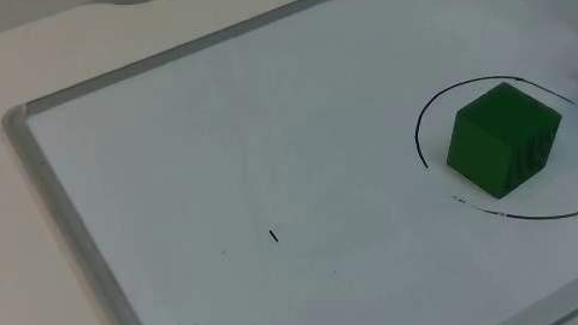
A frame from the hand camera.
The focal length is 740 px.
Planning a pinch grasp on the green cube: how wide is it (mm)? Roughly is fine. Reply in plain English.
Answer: Around 75 millimetres, I'd say.
